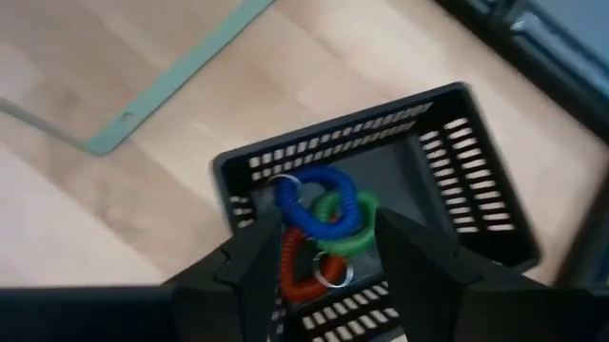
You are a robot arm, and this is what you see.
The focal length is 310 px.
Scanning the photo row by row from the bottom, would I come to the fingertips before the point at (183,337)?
No.
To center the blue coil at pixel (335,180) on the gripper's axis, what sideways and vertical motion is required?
Move 10 millimeters to the right and 21 millimeters down.
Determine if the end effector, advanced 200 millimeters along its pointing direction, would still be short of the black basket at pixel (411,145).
No.
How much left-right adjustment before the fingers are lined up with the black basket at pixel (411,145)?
From here, 68 millimeters to the right.
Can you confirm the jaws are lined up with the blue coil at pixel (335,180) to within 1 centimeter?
No.
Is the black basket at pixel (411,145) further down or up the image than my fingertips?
The black basket at pixel (411,145) is further up in the image.
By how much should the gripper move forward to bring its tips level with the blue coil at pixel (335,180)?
Still 89 millimeters.
